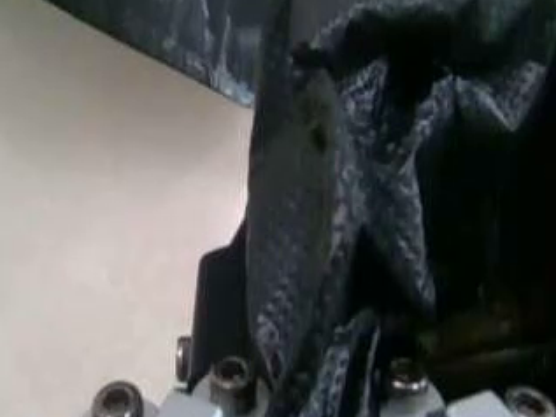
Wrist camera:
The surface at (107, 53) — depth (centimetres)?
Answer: Looks like 36.2 centimetres.
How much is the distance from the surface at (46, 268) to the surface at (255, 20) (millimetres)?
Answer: Looks like 197 millimetres.
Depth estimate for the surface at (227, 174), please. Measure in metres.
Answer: That's 0.448 metres.
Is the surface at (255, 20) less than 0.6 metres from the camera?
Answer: yep
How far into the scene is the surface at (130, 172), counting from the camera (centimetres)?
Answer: Depth: 40.1 centimetres.
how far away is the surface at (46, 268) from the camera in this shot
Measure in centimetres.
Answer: The camera is 39.3 centimetres from the surface at (46, 268).
